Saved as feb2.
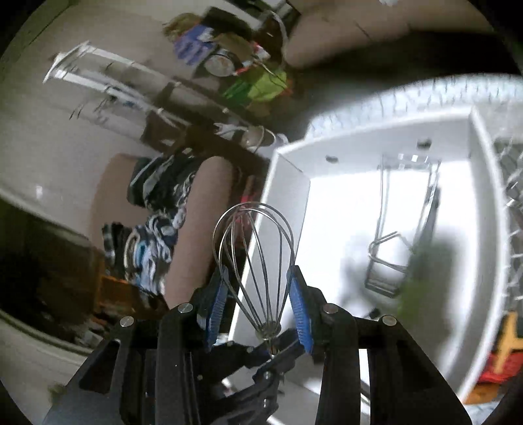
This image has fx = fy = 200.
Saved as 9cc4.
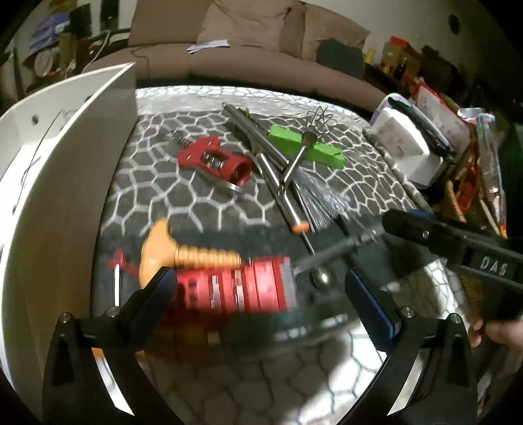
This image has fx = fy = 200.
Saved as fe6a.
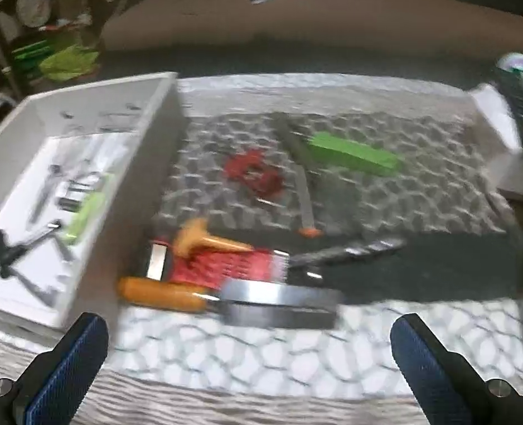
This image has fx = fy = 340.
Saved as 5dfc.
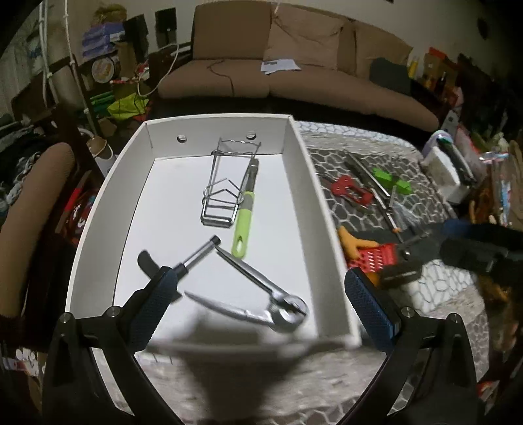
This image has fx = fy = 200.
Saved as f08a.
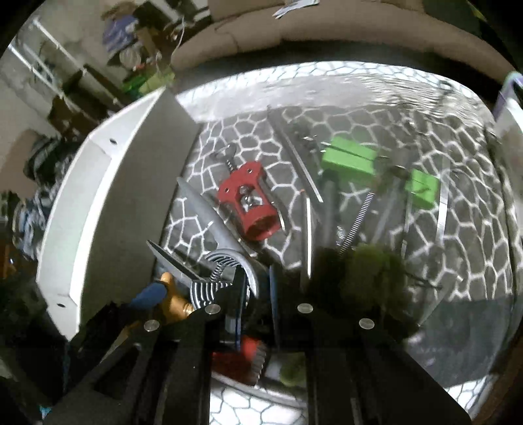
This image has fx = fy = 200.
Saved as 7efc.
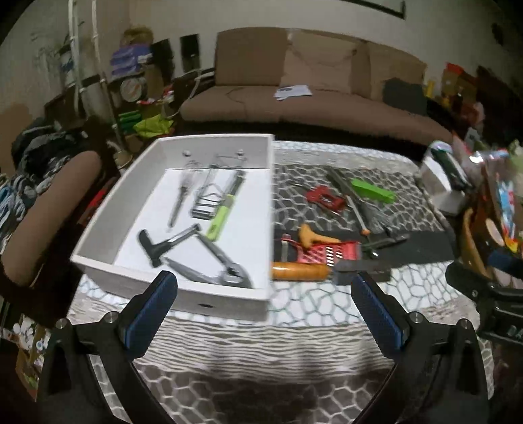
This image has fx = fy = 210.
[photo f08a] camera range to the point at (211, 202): 242 millimetres
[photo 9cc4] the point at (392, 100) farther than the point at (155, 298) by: 254 millimetres
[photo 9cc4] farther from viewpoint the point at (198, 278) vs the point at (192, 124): the point at (192, 124)
